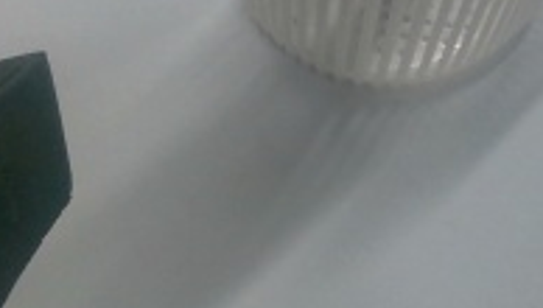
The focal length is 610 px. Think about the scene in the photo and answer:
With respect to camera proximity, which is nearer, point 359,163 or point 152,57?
point 359,163

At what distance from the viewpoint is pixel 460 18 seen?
6.95 inches

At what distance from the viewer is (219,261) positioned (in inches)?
7.55

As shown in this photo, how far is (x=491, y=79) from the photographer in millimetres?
220

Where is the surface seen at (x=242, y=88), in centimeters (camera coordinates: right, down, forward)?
(-1.0, -2.4, 22.0)

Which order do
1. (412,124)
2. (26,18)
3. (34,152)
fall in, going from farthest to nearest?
(26,18), (412,124), (34,152)

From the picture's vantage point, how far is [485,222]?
0.642ft

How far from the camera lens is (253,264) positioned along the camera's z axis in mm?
191

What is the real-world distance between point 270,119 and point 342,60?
33 millimetres

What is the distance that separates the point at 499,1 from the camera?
0.583 feet

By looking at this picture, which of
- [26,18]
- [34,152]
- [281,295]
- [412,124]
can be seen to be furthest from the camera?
[26,18]

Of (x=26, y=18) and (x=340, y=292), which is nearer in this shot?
(x=340, y=292)

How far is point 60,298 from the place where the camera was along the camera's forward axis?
18.7 centimetres

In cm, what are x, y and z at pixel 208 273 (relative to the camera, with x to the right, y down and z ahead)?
(-1.9, 3.6, 19.0)

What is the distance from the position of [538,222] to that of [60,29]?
0.185 metres

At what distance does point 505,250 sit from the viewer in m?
0.191

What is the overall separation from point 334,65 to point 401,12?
0.137 feet

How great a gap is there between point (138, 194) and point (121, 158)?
0.015 metres

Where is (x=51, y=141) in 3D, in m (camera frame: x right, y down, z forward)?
(-0.030, -0.002, 0.088)

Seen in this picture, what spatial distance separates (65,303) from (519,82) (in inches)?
6.79

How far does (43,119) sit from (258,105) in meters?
0.135

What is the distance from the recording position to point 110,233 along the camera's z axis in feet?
0.644

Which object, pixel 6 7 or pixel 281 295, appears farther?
pixel 6 7
